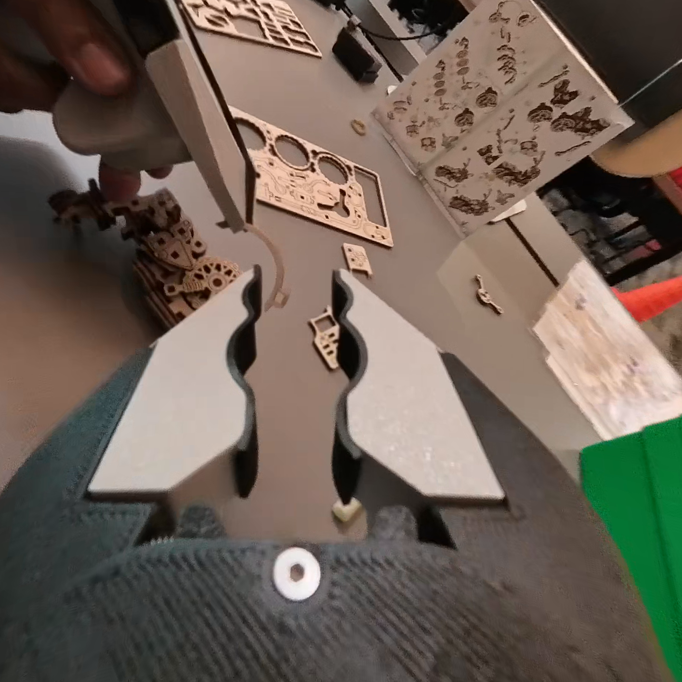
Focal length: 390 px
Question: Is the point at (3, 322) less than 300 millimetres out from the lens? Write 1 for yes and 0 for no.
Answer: 1

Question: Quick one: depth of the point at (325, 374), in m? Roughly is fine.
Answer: 0.24

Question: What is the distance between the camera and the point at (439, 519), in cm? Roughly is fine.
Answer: 7

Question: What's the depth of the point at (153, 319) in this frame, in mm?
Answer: 188

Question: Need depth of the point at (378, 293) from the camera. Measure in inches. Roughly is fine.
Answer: 12

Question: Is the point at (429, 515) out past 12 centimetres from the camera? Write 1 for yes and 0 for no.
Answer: 0

